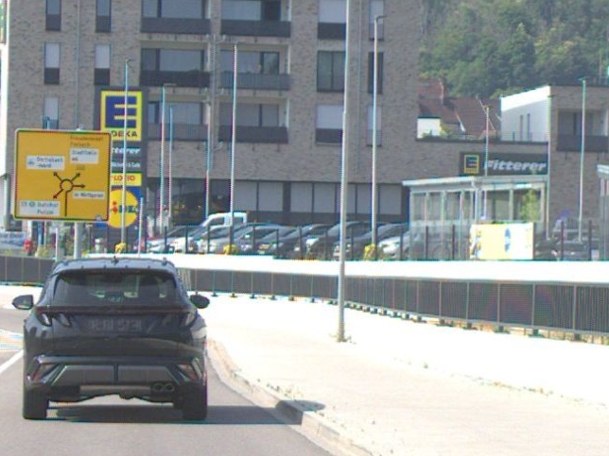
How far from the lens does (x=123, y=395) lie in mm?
31595

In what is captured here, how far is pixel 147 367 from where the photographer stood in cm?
3143

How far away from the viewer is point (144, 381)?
3145 centimetres

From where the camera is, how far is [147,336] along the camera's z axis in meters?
31.3

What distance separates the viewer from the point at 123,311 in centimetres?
3153

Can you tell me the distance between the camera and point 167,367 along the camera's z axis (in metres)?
31.6

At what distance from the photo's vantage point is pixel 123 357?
31448mm
